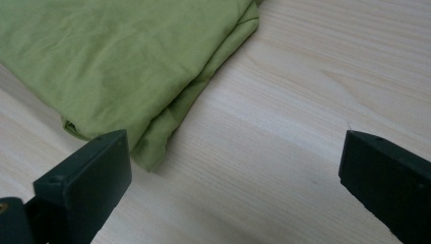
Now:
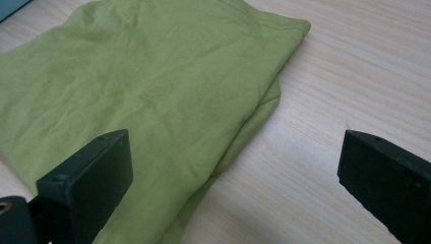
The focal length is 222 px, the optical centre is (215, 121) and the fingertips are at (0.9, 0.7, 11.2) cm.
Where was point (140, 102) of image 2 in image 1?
[133, 29]
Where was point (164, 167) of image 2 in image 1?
[157, 68]
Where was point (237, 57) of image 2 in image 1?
out of view
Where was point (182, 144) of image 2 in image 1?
[173, 54]
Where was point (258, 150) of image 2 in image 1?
[242, 63]
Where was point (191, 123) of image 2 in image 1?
[180, 38]
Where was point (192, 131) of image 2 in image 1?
[182, 43]
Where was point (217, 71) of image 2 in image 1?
[201, 1]
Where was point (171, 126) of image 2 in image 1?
[162, 42]
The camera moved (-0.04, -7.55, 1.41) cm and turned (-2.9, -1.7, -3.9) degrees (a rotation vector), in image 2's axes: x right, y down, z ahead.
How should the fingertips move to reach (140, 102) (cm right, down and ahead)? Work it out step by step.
Same point in image 1: (133, 29)
Lens distortion: small
Without the rotation = (133, 29) rotated by (2.9, 1.7, 3.9) degrees = (145, 11)
Disparity in y = 11 − 102 = -91 px
Pixels from centre = 11 − 121 = -110 px
Depth = (focal length × move down − pixels from centre × move ahead) ÷ disparity = (222 × (-7.55) − (-110) × 1.41) ÷ (-91) = (-1676.1 − (-155.1)) ÷ (-91) = -1521 ÷ (-91) = 16.7 cm
Right of the camera = (x − centre x) × depth ÷ focal length = (140 − 215) × 16.7 ÷ 222 = -5.6 cm
Down from the camera = (y − centre y) × depth ÷ focal length = (102 − 121) × 16.7 ÷ 222 = -1.4 cm
Offset = (right, down, depth) − fingertips = (-5.6, -1.4, 16.7) − (0.9, 0.7, 11.2) = (-6.5, -2.1, 5.5) cm
Between the fingers? no
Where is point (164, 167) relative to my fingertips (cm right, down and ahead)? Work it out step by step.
Same point in image 1: (157, 68)
Lens distortion: small
Without the rotation = (157, 68) rotated by (2.9, 1.7, 3.9) degrees = (167, 53)
Disparity in y = 53 − 167 = -114 px
Pixels from centre = 53 − 121 = -68 px
Depth = (focal length × move down − pixels from centre × move ahead) ÷ disparity = (222 × (-7.55) − (-68) × 1.41) ÷ (-114) = (-1676.1 − (-95.88)) ÷ (-114) = -1580.22 ÷ (-114) = 13.9 cm
Right of the camera = (x − centre x) × depth ÷ focal length = (164 − 215) × 13.9 ÷ 222 = -3.2 cm
Down from the camera = (y − centre y) × depth ÷ focal length = (167 − 121) × 13.9 ÷ 222 = 2.9 cm
Offset = (right, down, depth) − fingertips = (-3.2, 2.9, 13.9) − (0.9, 0.7, 11.2) = (-4.1, 2.2, 2.7) cm
Between the fingers? no
